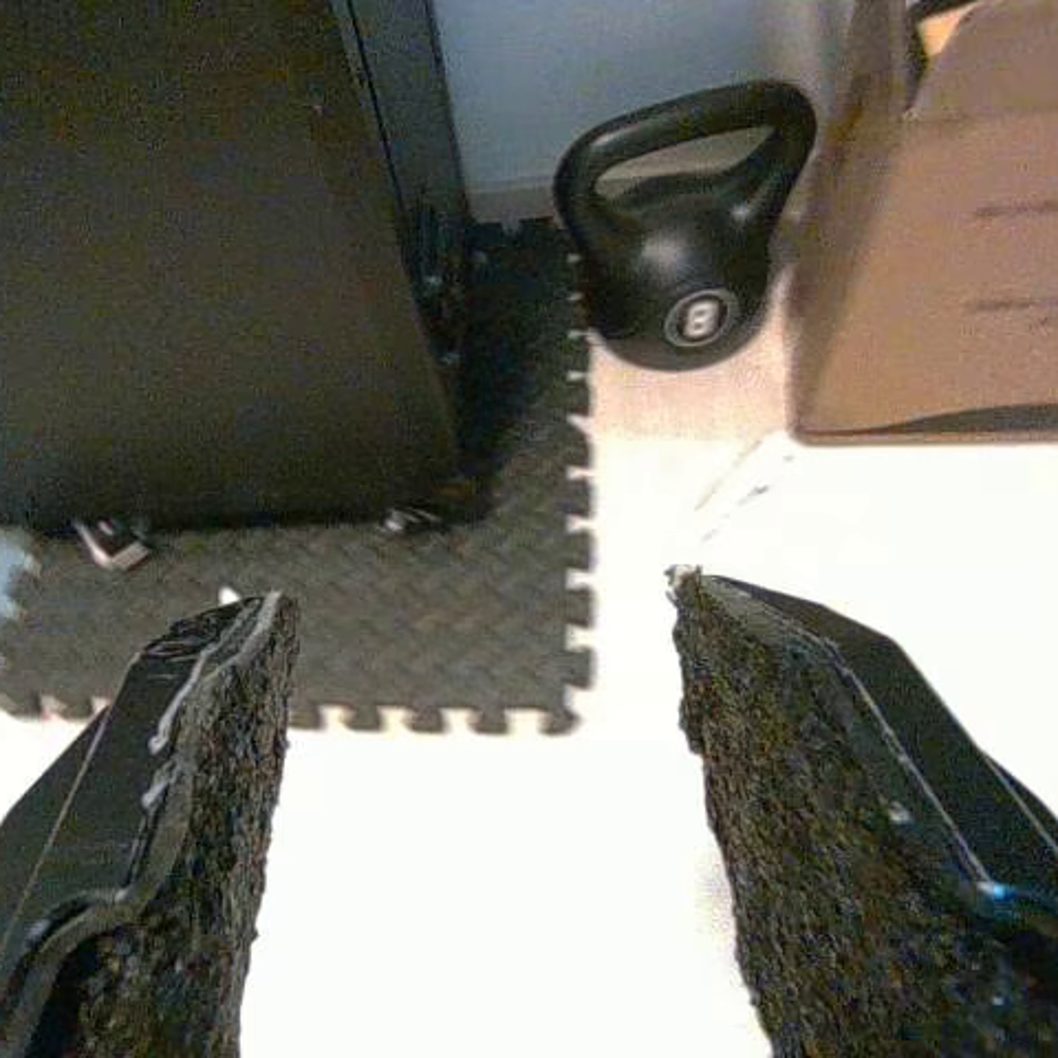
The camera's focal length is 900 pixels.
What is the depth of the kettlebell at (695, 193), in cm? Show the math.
Physical size: about 23.0 cm
Endpoints: (667, 103), (741, 343)
Apparent size = sqrt((741 - 667)^2 + (343 - 103)^2) = 251 px
Distance from the camera = focal length * physical size / apparent size = 900 * 23.0 / 251 = 82.5 cm
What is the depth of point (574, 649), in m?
0.726
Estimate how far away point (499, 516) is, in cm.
79.1
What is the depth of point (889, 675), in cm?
7.3
